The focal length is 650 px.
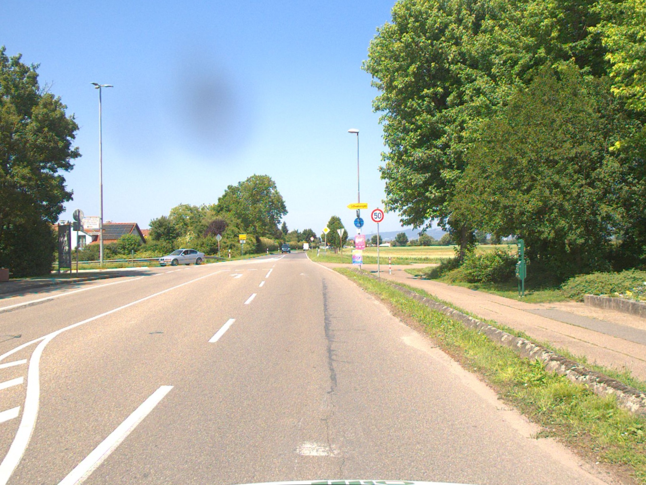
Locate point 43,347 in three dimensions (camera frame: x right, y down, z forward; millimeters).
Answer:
(-4113, 1477, 9643)

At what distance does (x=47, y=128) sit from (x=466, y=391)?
31.1m

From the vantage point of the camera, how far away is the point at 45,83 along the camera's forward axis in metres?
32.3

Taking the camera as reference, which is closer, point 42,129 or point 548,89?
point 548,89

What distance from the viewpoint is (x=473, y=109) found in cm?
2881

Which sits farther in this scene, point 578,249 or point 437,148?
point 437,148

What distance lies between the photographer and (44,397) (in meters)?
6.38

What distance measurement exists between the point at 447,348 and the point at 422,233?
26.8 m

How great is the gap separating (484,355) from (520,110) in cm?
1566

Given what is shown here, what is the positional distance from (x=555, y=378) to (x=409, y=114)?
2983cm

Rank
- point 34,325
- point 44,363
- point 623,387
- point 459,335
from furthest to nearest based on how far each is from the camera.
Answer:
point 34,325, point 459,335, point 44,363, point 623,387

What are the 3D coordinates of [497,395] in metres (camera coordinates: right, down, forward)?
(1.78, 1.48, 6.63)

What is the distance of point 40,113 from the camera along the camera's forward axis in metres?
31.5

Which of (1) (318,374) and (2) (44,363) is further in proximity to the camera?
(2) (44,363)

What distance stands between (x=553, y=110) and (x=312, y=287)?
9.52 metres

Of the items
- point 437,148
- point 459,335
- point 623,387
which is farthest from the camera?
point 437,148

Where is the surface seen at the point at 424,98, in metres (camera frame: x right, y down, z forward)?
(5.02, -6.82, 32.27)

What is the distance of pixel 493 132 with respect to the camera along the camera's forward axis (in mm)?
22702

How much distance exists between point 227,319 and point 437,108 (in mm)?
22763

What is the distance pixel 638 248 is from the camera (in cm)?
2582

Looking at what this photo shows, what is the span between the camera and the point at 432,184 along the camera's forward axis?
104 ft

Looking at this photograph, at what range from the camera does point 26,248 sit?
34614 mm

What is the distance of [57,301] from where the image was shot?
1901 centimetres
